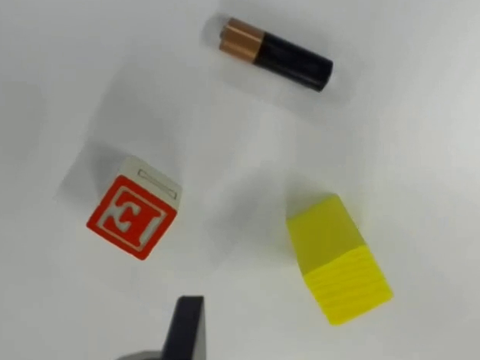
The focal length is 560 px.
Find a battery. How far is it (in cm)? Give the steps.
Location: (281, 54)
Edges: (219, 31), (329, 78)
Apparent span = sqrt((329 - 219)**2 + (78 - 31)**2) = 120 px
Real span ~ 4.8 cm
Distance = focal length * real span / apparent span = 560 * 4.8 / 120 = 22.4 cm
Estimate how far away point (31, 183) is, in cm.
25.6
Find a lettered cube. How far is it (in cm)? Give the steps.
Location: (133, 216)
Edges: (115, 245), (159, 174)
Apparent span = sqrt((159 - 115)**2 + (245 - 174)**2) = 84 px
Real span ~ 3.6 cm
Distance = focal length * real span / apparent span = 560 * 3.6 / 84 = 24.0 cm
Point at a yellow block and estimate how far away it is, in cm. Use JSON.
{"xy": [341, 265], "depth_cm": 21.2}
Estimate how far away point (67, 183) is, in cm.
25.7
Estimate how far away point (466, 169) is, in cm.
26.4
